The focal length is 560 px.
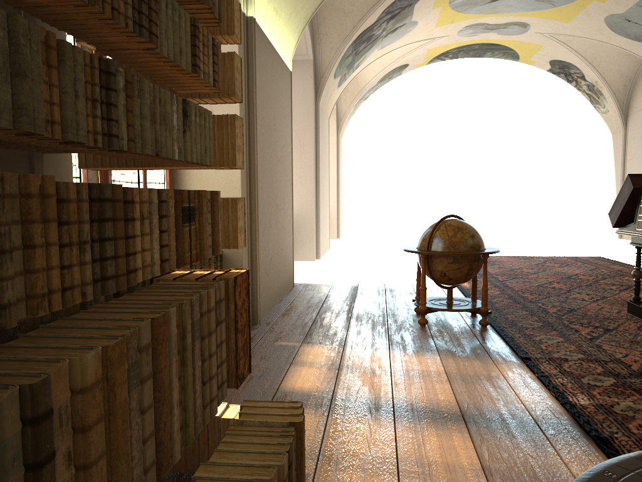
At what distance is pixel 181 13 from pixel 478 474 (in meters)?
2.98

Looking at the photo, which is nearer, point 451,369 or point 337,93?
point 451,369

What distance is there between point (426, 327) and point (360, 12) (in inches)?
372

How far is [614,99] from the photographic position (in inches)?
832

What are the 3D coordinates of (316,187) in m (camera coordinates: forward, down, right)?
(15.06, -1.75, -0.11)

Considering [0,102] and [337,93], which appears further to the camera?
[337,93]

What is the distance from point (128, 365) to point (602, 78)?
23.0m

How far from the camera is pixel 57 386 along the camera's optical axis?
1.34 metres

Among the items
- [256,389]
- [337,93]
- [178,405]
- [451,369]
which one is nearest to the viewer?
[178,405]

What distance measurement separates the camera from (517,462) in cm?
351

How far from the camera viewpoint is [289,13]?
29.5 ft

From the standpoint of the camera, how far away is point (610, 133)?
74.7ft

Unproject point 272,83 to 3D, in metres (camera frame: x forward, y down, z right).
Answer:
(8.40, -2.55, -0.73)

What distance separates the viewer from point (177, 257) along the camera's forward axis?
6.81ft

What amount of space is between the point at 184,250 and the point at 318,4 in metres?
9.31

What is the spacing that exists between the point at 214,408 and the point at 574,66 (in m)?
22.6

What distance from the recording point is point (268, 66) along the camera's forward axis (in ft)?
26.4

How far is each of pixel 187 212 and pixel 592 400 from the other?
3.84 metres

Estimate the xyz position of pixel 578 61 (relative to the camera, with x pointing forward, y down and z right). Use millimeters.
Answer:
(20597, -7044, 9536)

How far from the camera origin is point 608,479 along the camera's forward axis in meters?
1.36

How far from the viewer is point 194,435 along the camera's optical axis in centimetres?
229

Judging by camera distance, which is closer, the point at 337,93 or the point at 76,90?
the point at 76,90

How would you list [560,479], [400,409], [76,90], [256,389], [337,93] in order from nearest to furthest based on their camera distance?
[76,90] → [560,479] → [400,409] → [256,389] → [337,93]
